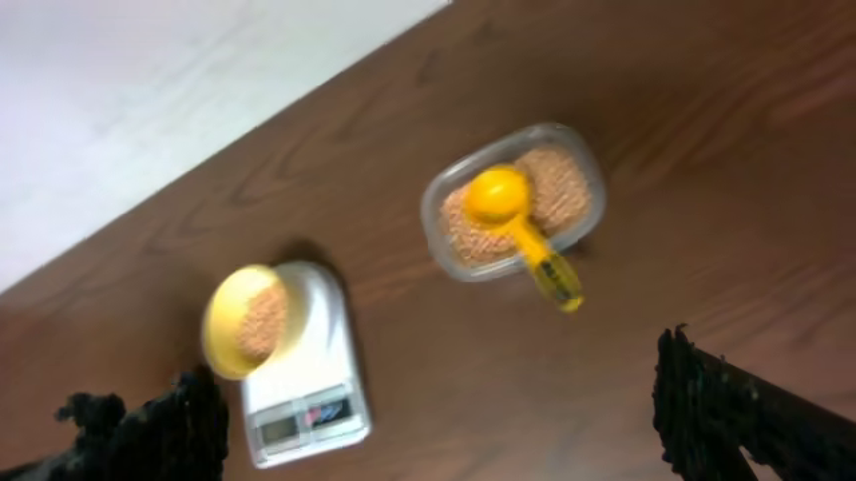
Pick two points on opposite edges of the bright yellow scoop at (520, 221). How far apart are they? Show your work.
Physical span ≈ 13.9 cm
Opposite edges: (476, 177), (577, 277)
Span in pixels = √((577 − 476)² + (277 − 177)²) = 142 px
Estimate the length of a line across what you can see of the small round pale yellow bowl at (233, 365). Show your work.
Physical span ≈ 12.7 cm
Opposite edges: (222, 376), (258, 265)
Span in pixels = √((258 − 222)² + (376 − 265)²) = 117 px
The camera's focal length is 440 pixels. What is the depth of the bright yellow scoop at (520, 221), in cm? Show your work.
Depth = focal length × physical span ÷ span in pixels = 440 × 13.9 ÷ 142 = 43.1 cm
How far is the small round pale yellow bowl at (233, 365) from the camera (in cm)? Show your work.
Depth = focal length × physical span ÷ span in pixels = 440 × 12.7 ÷ 117 = 47.8 cm
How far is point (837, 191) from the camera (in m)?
0.35
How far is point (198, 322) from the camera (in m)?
0.62
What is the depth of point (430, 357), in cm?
46.4
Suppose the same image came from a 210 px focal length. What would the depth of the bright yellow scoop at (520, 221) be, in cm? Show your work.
Depth = focal length × physical span ÷ span in pixels = 210 × 13.9 ÷ 142 = 20.6 cm
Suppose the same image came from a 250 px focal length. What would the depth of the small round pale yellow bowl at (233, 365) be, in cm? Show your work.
Depth = focal length × physical span ÷ span in pixels = 250 × 12.7 ÷ 117 = 27.1 cm
